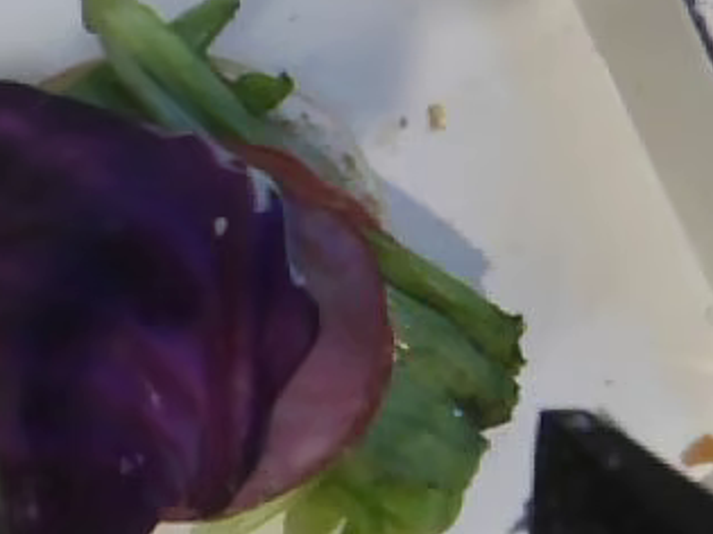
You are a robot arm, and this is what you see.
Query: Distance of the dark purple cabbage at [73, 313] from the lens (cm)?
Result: 16.1 centimeters
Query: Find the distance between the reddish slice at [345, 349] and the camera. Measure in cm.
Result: 17.7 centimeters
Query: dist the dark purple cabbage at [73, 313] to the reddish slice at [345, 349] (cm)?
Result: 4.4 centimeters
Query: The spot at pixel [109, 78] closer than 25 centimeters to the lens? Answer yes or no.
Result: Yes
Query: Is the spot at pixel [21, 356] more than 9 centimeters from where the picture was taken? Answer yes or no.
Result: Yes
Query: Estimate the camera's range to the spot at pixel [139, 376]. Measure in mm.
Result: 166 millimeters
